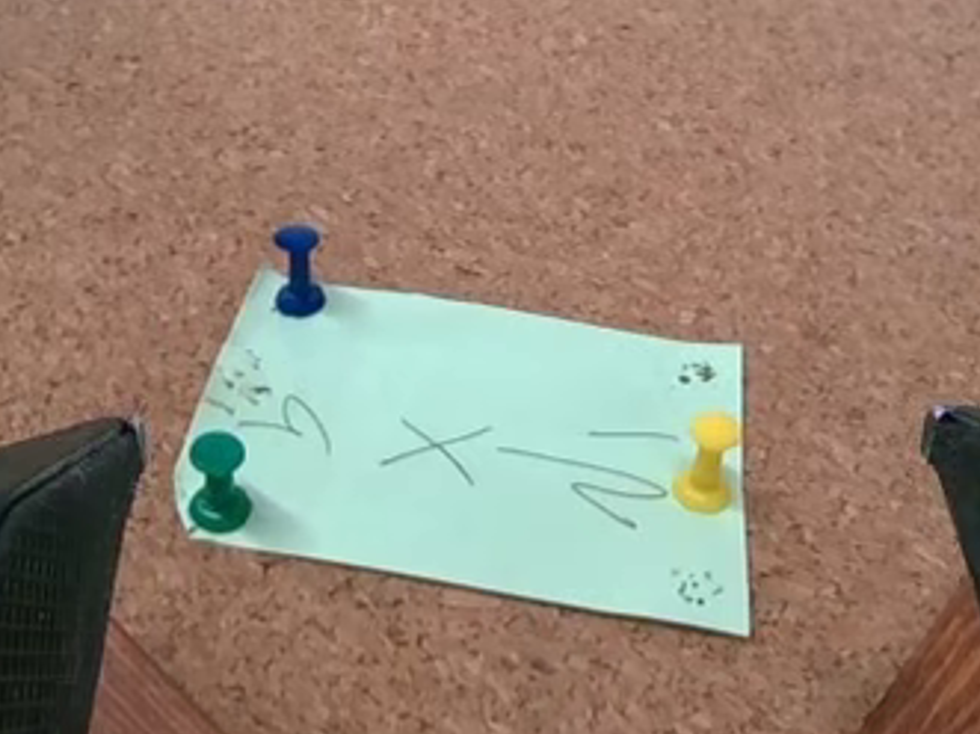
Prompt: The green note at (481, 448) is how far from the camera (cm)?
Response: 16.1

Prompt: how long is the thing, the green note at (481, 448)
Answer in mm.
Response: 76

